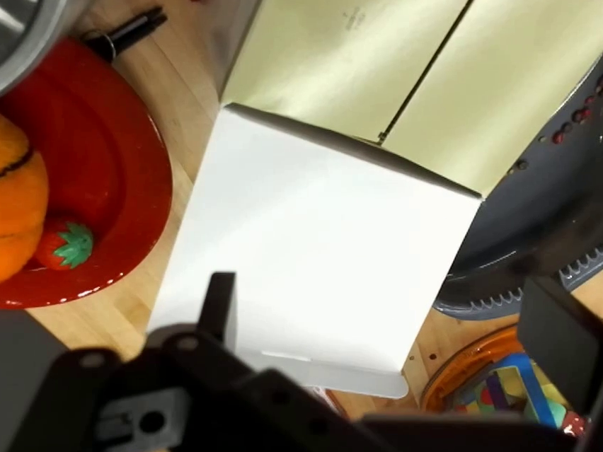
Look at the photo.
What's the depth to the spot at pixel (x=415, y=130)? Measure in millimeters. 245 mm
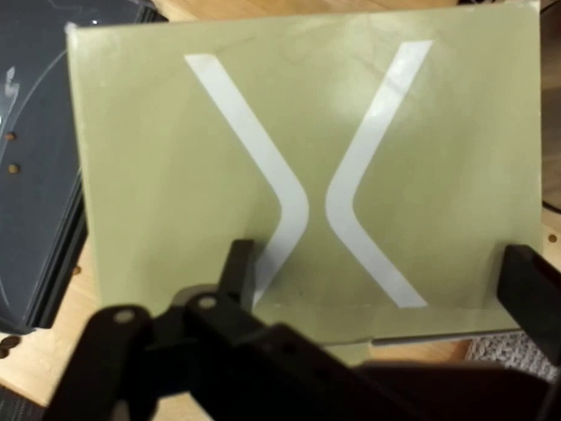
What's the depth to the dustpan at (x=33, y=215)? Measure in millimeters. 311 mm
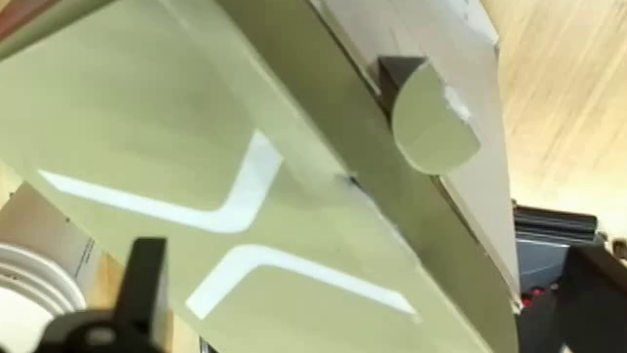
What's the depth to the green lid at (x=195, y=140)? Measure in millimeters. 183 mm
